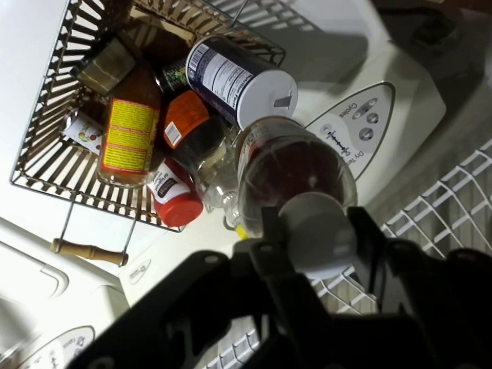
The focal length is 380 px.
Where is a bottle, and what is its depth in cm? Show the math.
Pixel: (118, 75)
Endpoints: (104, 37), (141, 185)
Size in pixels = sqrt((141 - 104)**2 + (185 - 37)**2) = 153 px
Physical size ~ 19.3 cm
Depth = focal length * physical size / size in pixels = 380 * 19.3 / 153 = 47.9 cm
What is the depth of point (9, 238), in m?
0.66
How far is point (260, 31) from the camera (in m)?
0.58
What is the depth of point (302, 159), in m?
0.19
